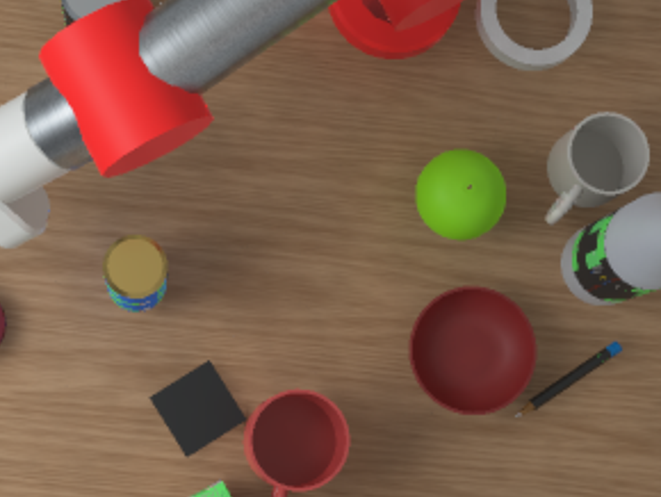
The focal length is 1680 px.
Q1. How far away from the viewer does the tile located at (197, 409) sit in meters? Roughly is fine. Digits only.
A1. 1.5

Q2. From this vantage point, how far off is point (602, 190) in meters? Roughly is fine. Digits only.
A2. 1.6

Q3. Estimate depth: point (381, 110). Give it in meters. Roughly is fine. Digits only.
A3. 1.5

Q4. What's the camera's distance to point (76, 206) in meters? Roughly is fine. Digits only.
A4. 1.5

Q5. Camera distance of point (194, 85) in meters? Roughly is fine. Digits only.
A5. 1.2

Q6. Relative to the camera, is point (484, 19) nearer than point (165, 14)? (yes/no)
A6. no

